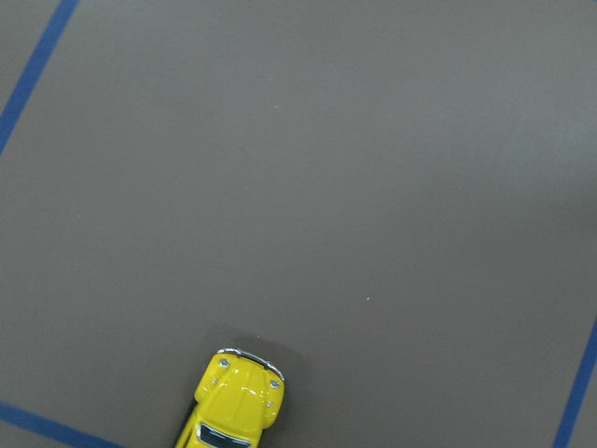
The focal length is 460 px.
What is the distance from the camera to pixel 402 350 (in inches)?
11.85

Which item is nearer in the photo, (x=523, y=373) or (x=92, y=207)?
(x=92, y=207)

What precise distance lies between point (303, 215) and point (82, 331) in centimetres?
15.5

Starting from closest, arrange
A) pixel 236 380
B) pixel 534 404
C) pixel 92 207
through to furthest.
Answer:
pixel 236 380 → pixel 92 207 → pixel 534 404

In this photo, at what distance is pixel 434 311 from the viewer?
0.30 m

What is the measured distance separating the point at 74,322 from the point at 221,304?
0.295 feet

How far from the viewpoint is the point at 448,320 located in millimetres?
306

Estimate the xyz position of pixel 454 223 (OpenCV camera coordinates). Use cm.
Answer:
(7.9, 0.0, 31.1)

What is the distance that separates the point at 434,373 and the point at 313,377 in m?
0.08

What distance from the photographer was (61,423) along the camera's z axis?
27.7 cm

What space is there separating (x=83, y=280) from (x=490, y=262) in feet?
0.87

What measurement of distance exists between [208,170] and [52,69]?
0.389ft

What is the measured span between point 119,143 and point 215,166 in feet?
0.20

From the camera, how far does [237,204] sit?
29.5cm

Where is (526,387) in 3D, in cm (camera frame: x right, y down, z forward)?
(12.7, 11.1, 30.9)

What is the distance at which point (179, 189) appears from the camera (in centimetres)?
29.2

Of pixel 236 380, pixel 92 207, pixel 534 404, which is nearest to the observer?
pixel 236 380

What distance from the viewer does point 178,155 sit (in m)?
0.29

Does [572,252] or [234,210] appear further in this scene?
[572,252]

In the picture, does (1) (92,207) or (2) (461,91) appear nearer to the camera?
(1) (92,207)

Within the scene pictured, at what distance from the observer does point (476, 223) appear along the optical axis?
0.31m

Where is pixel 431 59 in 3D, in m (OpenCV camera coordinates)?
(0.065, -0.116, 0.319)

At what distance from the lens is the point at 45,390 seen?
27.7cm
